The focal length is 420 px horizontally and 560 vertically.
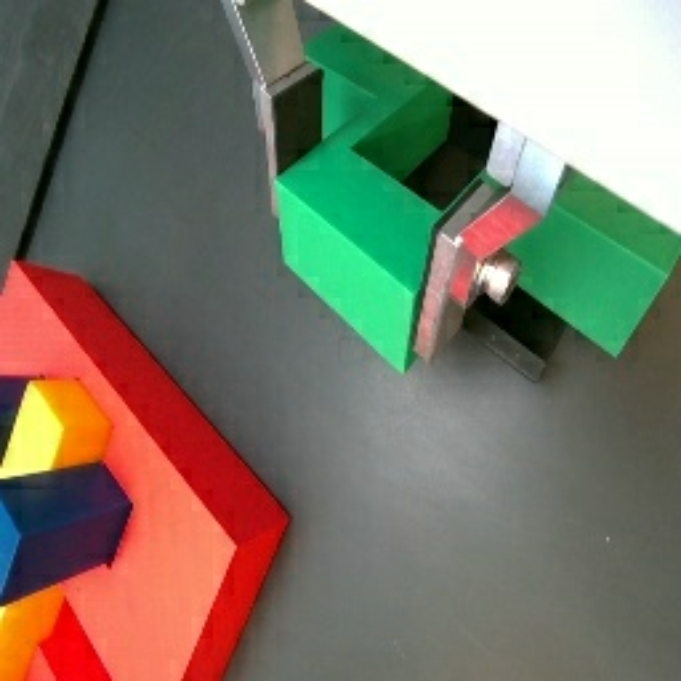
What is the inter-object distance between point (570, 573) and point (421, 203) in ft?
0.465

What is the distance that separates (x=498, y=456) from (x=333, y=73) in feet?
0.519

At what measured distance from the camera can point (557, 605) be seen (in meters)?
0.186

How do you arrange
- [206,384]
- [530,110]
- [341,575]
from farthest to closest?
[206,384] → [341,575] → [530,110]

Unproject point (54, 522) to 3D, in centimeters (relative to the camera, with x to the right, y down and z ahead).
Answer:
(-12.8, 6.2, 19.0)

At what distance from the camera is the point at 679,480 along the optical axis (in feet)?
0.560

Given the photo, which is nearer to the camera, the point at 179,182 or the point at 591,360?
the point at 591,360

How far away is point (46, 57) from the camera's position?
0.335 meters

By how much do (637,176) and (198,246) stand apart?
0.267 metres

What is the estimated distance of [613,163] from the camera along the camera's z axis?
6.2 centimetres

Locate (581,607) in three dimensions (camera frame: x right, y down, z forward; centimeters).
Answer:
(11.0, 8.8, 18.2)

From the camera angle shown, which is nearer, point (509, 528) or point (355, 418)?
point (509, 528)

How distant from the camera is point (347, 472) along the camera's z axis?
23.2 centimetres

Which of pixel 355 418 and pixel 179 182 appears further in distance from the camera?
pixel 179 182

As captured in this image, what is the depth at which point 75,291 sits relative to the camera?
0.997 ft

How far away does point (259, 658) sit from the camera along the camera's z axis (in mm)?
248

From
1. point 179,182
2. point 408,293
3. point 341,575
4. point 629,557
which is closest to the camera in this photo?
point 408,293

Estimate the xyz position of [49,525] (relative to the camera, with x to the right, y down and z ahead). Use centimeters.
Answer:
(-12.9, 6.2, 18.7)

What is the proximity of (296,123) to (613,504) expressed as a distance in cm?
17.9

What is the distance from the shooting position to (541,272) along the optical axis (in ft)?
0.528

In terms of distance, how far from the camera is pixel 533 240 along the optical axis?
0.516ft

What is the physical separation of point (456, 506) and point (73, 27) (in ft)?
1.293

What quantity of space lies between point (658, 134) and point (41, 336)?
31.5 cm
